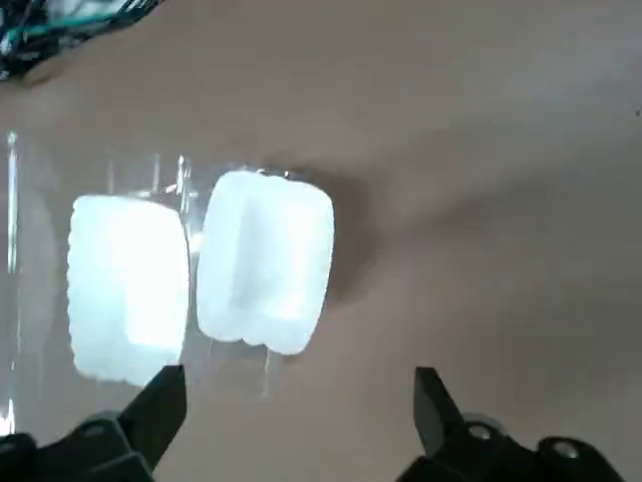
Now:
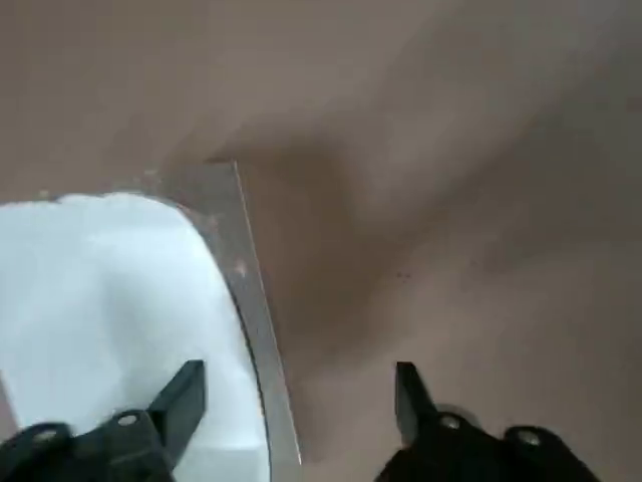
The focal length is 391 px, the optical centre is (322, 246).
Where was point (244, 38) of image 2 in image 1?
[332, 119]
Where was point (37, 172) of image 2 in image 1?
[170, 143]
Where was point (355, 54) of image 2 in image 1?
[386, 147]
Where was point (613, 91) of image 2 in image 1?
[490, 204]
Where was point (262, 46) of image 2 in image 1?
[340, 126]
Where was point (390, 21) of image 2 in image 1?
[406, 139]
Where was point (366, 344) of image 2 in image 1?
[345, 297]
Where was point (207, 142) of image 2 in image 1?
[292, 162]
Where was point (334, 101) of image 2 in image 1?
[368, 166]
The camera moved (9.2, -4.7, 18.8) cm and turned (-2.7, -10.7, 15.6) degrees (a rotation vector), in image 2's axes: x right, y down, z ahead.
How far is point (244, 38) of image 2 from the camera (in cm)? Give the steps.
Same point in image 1: (332, 119)
Lens distortion: small
With the camera's turn undone = (332, 119) rotated by (2.7, 10.7, -15.6) degrees = (368, 89)
Disparity in x = 368 − 244 = 124 px
Pixels from centre = 368 − 322 = 46 px
Depth = (focal length × move right − pixels from centre × move ahead) / disparity = (391 × 9.2 − 46 × 18.8) / 124 = (3597.2 − 864.8) / 124 = 2732.4 / 124 = 22.0 cm
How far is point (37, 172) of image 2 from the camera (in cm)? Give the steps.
Same point in image 1: (170, 143)
Lens distortion: small
With the camera's turn undone = (170, 143) rotated by (2.7, 10.7, -15.6) degrees = (224, 163)
Disparity in x = 224 − 37 = 187 px
Pixels from centre = 224 − 322 = -98 px
Depth = (focal length × move right − pixels from centre × move ahead) / disparity = (391 × 9.2 − (-98) × 18.8) / 187 = (3597.2 − (-1842.4)) / 187 = 5439.6 / 187 = 29.1 cm
